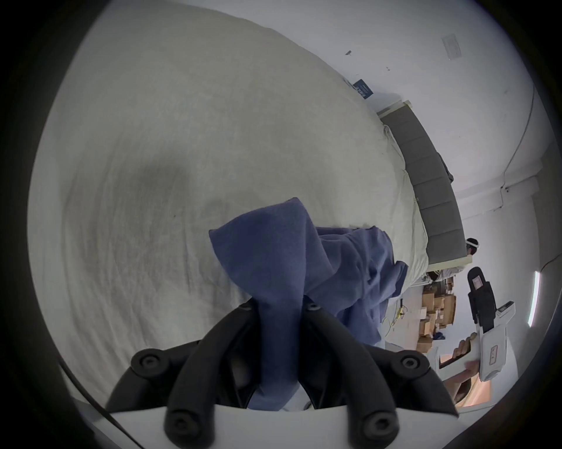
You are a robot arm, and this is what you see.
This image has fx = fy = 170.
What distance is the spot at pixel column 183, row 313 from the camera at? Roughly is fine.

The distance from the camera to the spot at pixel column 183, row 313 is 102 millimeters.

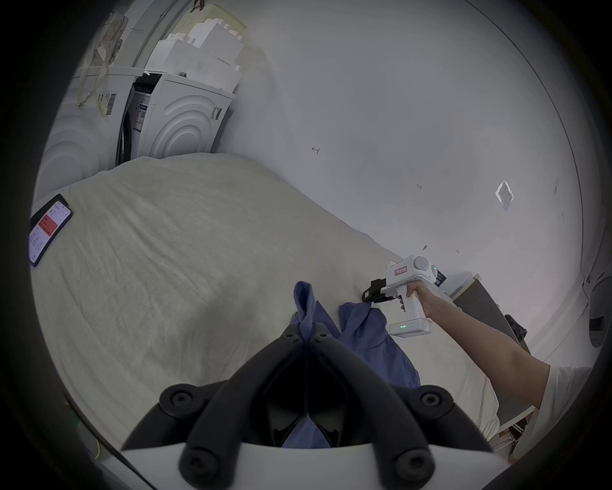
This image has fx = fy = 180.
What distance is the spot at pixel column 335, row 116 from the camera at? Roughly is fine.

The distance from the camera to the spot at pixel column 335, row 116 is 854 millimeters.

